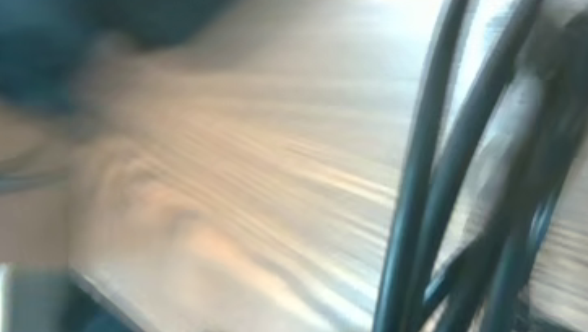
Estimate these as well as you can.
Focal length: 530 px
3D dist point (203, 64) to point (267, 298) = 25 centimeters.
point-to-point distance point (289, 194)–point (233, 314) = 16 centimeters.
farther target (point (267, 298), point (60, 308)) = Point (60, 308).
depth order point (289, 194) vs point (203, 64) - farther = Point (203, 64).
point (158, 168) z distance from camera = 67 centimeters.
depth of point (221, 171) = 56 centimeters.
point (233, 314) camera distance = 55 centimeters.
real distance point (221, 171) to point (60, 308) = 195 centimeters.
